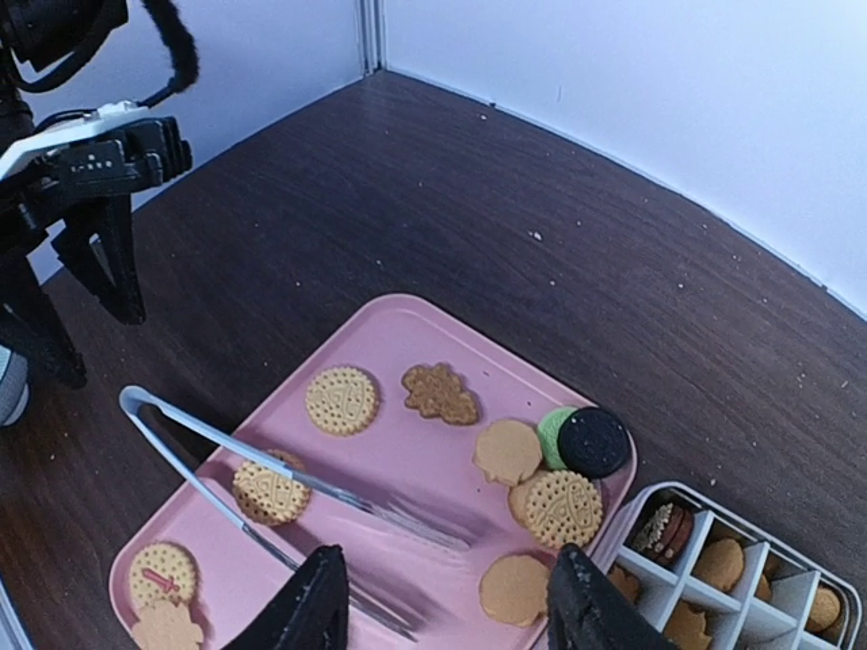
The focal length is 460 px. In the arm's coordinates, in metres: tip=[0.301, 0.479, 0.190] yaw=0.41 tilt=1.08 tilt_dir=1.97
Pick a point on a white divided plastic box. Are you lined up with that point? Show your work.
White divided plastic box: at (741, 622)
Going straight down, the gripper lands at: (444, 604)
Gap right in the image: about 0.157 m
Gap up in the image: about -0.035 m
Image right, in the arm's axes = (cos(yaw), sin(yaw)) = (cos(0.41), sin(0.41)) = (0.917, 0.399)
Image up, in the arm's axes = (-sin(yaw), cos(yaw)) = (-0.399, 0.917)
Move = gap right * image right + gap up * image up = 0.157 * (0.917, 0.399) + (-0.035) * (-0.399, 0.917) = (0.158, 0.031) m
Goal = tip + move = (0.301, 0.479) + (0.158, 0.031) = (0.459, 0.510) m
Distance to move = sqrt(0.158^2 + 0.031^2) = 0.161 m
Lined up (within 0.02 m)? 0.161 >= 0.02, so no
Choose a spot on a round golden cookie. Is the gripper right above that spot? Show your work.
Round golden cookie: at (564, 507)
Going straight down, the gripper lands at: (444, 604)
Gap right in the image: about 0.069 m
Gap up in the image: about 0.052 m
Image right, in the arm's axes = (cos(yaw), sin(yaw)) = (cos(0.41), sin(0.41)) = (0.917, 0.399)
Image up, in the arm's axes = (-sin(yaw), cos(yaw)) = (-0.399, 0.917)
Move = gap right * image right + gap up * image up = 0.069 * (0.917, 0.399) + 0.052 * (-0.399, 0.917) = (0.043, 0.075) m
Goal = tip + move = (0.301, 0.479) + (0.043, 0.075) = (0.344, 0.554) m
Distance to move = sqrt(0.043^2 + 0.075^2) = 0.086 m
Lined up (within 0.02 m)? 0.086 >= 0.02, so no
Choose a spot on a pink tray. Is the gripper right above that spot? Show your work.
Pink tray: at (413, 457)
Going straight down, the gripper lands at: (444, 604)
Gap right in the image: about -0.018 m
Gap up in the image: about 0.091 m
Image right, in the arm's axes = (cos(yaw), sin(yaw)) = (cos(0.41), sin(0.41)) = (0.917, 0.399)
Image up, in the arm's axes = (-sin(yaw), cos(yaw)) = (-0.399, 0.917)
Move = gap right * image right + gap up * image up = -0.018 * (0.917, 0.399) + 0.091 * (-0.399, 0.917) = (-0.053, 0.076) m
Goal = tip + move = (0.301, 0.479) + (-0.053, 0.076) = (0.248, 0.555) m
Distance to move = sqrt((-0.053)^2 + 0.076^2) = 0.093 m
Lined up (within 0.02 m)? 0.093 >= 0.02, so no
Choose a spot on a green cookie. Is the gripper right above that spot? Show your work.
Green cookie: at (549, 427)
Going straight down, the gripper lands at: (444, 604)
Gap right in the image: about 0.068 m
Gap up in the image: about 0.107 m
Image right, in the arm's axes = (cos(yaw), sin(yaw)) = (cos(0.41), sin(0.41)) = (0.917, 0.399)
Image up, in the arm's axes = (-sin(yaw), cos(yaw)) = (-0.399, 0.917)
Move = gap right * image right + gap up * image up = 0.068 * (0.917, 0.399) + 0.107 * (-0.399, 0.917) = (0.020, 0.125) m
Goal = tip + move = (0.301, 0.479) + (0.020, 0.125) = (0.321, 0.604) m
Distance to move = sqrt(0.020^2 + 0.125^2) = 0.127 m
Lined up (within 0.02 m)? 0.127 >= 0.02, so no
